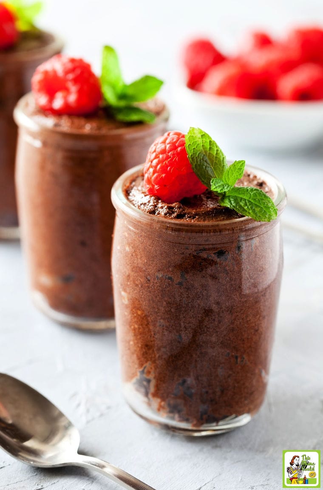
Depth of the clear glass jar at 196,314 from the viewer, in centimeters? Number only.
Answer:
32.5
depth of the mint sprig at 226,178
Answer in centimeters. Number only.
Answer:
32.5
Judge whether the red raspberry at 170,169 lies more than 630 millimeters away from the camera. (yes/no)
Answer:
no
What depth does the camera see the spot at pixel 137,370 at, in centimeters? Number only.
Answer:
34.9
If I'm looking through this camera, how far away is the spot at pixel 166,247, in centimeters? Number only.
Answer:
31.9
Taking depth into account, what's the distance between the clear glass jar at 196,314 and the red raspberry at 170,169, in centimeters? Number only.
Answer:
4.7
